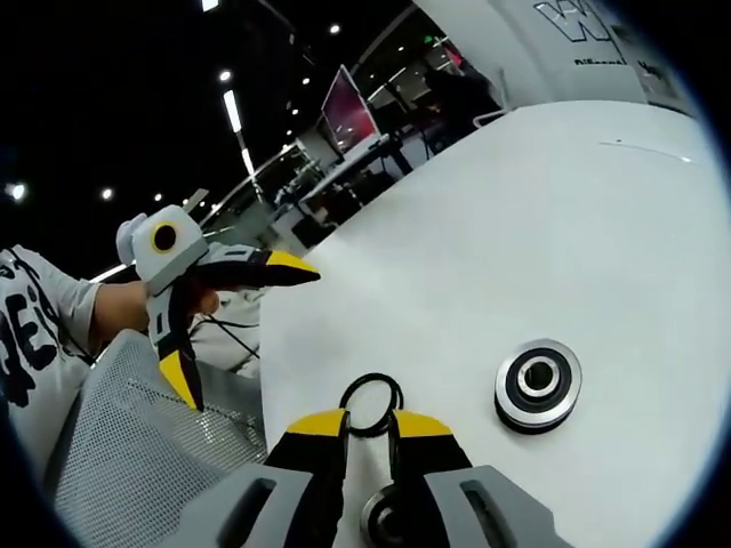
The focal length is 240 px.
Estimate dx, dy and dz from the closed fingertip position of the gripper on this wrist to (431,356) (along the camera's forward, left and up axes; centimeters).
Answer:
(2.3, -3.7, 2.0)

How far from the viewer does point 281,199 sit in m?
3.232

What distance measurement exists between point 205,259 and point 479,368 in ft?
0.817

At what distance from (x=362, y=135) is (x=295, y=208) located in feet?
10.031

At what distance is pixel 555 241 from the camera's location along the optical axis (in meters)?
0.144

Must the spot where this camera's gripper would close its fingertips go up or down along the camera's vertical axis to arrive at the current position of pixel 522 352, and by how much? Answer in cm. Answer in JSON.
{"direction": "up", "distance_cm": 3.4}

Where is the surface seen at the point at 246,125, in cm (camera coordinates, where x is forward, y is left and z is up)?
(271.0, 187.0, 258.0)

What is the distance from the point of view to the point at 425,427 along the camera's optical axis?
0.083 m

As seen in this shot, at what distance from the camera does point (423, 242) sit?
263mm

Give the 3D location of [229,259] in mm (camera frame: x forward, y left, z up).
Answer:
(196, 128, 30)

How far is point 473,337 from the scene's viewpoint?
0.139 meters

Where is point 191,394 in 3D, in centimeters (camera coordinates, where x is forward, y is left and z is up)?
(11.0, 10.9, -6.3)

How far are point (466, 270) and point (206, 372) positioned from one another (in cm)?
28.8

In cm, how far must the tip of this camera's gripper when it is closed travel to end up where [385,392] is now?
2.4

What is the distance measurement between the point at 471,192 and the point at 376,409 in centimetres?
29.2

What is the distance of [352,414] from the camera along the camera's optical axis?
14.8 cm

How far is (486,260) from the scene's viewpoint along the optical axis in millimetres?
180

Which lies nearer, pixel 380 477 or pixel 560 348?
pixel 560 348

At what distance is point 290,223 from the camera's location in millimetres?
3387

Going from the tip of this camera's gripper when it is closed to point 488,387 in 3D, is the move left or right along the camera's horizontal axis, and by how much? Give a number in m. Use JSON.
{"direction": "right", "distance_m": 0.060}

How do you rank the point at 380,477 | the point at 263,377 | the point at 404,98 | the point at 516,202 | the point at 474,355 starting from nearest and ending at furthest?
the point at 380,477, the point at 474,355, the point at 516,202, the point at 263,377, the point at 404,98

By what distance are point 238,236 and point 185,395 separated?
186.30 inches

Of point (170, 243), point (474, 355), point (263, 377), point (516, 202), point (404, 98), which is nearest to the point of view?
point (474, 355)

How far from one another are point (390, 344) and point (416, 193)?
331mm

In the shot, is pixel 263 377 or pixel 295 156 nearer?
pixel 263 377

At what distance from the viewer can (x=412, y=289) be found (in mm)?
212

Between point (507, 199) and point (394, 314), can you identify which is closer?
point (394, 314)
